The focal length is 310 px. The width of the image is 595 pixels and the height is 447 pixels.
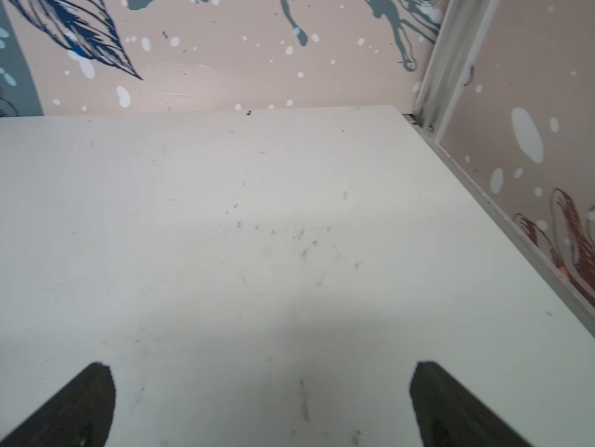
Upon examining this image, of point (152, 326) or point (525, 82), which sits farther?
point (525, 82)

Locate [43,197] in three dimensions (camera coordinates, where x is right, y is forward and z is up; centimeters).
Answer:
(-24.7, 27.3, 2.3)

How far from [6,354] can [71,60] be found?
0.365 meters

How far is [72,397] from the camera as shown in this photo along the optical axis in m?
0.076

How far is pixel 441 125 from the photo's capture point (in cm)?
50.7

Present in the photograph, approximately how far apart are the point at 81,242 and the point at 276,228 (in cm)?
17.1

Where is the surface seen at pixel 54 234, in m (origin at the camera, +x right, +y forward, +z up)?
(-0.211, 0.248, -0.009)

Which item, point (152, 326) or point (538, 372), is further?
point (538, 372)

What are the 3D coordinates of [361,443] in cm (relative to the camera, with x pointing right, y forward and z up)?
(3.4, 19.3, -11.5)

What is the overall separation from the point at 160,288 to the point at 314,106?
36.3 centimetres

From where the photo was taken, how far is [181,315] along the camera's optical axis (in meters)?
0.222

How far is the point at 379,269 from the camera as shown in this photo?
281 millimetres

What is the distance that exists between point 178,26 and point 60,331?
1.210ft

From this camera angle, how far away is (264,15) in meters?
0.407

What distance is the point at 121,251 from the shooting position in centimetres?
24.9

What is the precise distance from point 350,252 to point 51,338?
0.235 m

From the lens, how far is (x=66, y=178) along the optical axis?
0.295 metres

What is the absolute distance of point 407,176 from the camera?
1.247 feet

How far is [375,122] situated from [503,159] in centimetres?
16.1

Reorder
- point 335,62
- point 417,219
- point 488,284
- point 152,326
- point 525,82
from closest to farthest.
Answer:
point 152,326
point 488,284
point 417,219
point 525,82
point 335,62

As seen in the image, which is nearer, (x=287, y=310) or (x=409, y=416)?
(x=409, y=416)

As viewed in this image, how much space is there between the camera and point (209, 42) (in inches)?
16.09

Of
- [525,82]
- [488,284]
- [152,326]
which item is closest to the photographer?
[152,326]
